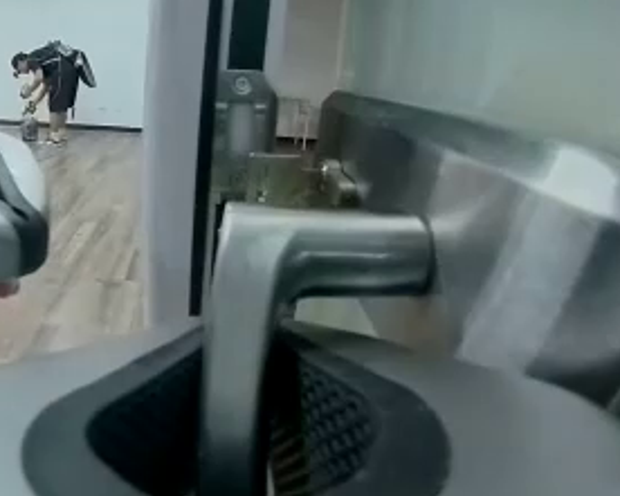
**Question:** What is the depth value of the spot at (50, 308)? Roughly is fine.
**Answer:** 1.4 m.

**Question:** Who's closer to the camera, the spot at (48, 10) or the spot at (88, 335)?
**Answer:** The spot at (88, 335).

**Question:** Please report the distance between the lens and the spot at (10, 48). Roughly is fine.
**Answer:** 3.0 m.

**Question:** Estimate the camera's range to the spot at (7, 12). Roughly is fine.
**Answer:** 2.8 m.

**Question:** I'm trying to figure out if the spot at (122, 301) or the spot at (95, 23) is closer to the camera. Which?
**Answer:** The spot at (122, 301).

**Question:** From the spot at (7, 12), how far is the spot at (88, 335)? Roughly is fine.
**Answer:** 5.0 m.

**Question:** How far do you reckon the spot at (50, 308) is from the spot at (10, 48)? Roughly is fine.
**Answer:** 4.5 m.

